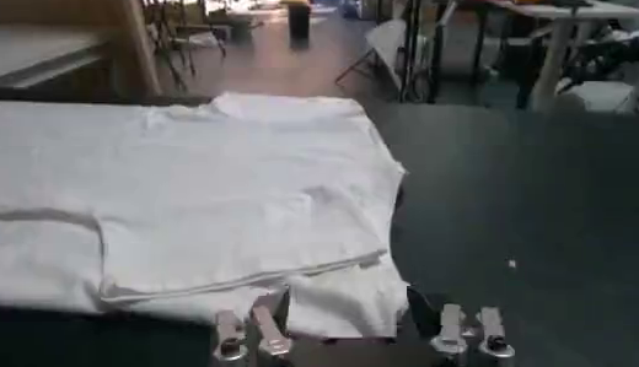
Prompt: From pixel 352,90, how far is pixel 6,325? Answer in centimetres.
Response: 335.1

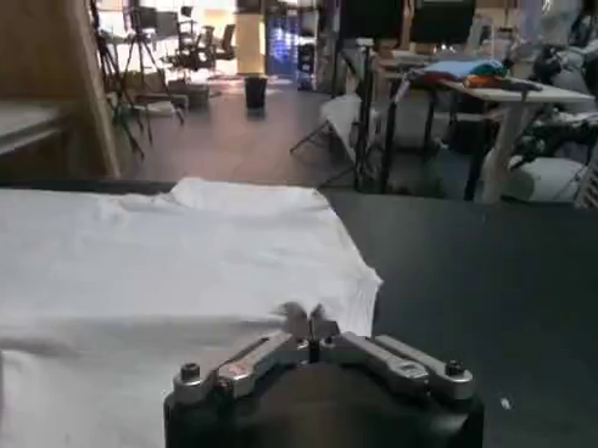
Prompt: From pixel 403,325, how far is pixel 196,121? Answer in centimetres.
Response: 477.3

